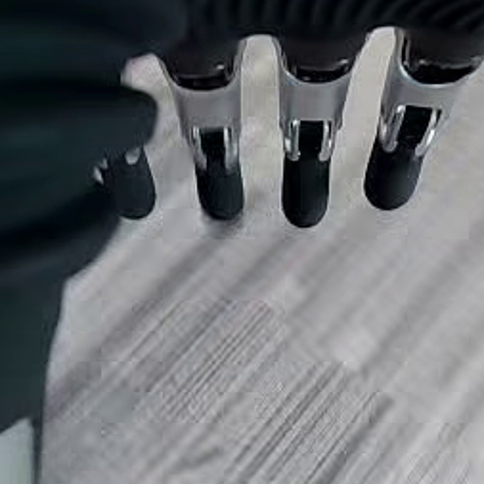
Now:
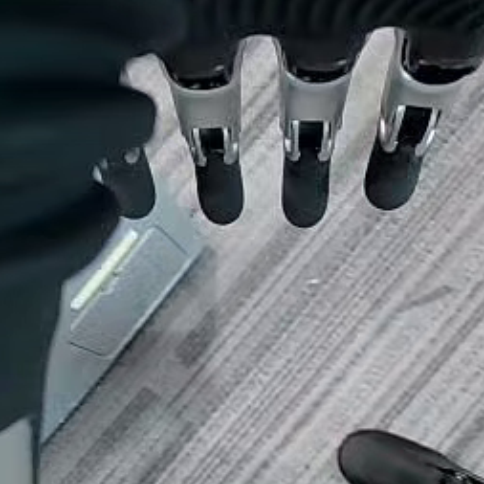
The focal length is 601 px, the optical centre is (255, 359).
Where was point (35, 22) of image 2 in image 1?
on the gripper
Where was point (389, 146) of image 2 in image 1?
on the gripper
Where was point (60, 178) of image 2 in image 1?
on the gripper
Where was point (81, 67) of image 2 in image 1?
on the gripper
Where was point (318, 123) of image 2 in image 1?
on the gripper
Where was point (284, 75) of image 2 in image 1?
on the gripper
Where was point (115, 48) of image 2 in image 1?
on the gripper
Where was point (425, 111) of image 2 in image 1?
on the gripper
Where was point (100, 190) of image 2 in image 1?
on the gripper
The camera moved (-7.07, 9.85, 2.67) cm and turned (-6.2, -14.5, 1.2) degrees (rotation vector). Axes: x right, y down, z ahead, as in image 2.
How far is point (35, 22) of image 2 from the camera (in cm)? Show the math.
Same point in image 1: it moves with the camera, so can't triangulate
Estimated depth ~ 5.5 cm
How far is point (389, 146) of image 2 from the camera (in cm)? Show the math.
Same point in image 1: it moves with the camera, so can't triangulate
Estimated depth ~ 16.0 cm
